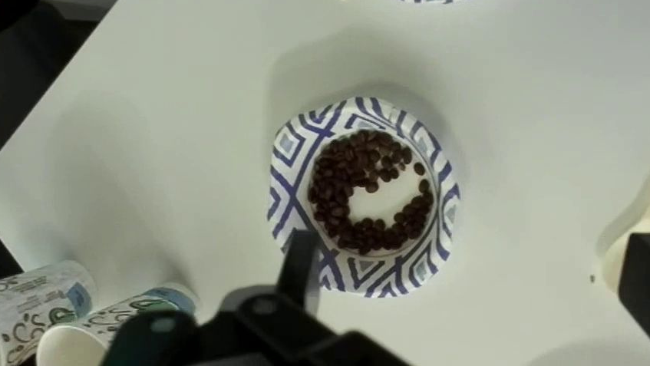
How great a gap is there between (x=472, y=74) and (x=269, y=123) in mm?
163

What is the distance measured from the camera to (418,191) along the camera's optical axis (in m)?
0.41

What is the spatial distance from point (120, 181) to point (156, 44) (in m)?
0.13

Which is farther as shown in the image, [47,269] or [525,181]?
[47,269]

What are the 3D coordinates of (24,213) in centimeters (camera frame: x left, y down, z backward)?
(30.3, 3.2, -59.3)

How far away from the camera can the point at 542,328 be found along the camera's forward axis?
0.40 m

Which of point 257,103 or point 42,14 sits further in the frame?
point 42,14

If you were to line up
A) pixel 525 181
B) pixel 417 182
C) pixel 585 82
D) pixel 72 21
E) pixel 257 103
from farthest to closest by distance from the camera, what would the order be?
1. pixel 72 21
2. pixel 257 103
3. pixel 417 182
4. pixel 525 181
5. pixel 585 82

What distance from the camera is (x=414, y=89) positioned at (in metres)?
0.40

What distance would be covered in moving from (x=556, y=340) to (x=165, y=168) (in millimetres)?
350

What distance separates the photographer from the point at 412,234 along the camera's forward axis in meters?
0.41

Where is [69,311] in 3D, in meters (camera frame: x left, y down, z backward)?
(0.238, 0.120, -0.541)

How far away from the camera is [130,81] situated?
1.630 ft

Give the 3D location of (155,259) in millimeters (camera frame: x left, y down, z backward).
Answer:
(157, 72, -536)

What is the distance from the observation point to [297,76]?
0.43m

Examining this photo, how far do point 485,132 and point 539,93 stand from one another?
4.3 cm

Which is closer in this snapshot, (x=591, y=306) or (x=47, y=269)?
(x=591, y=306)

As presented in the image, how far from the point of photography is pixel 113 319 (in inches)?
17.68

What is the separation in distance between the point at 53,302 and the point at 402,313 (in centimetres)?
31.8

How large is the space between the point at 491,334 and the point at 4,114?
89.7 cm

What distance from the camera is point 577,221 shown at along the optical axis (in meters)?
0.37

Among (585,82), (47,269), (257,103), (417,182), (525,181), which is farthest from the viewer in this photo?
(47,269)

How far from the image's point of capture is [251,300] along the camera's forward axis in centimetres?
11.7
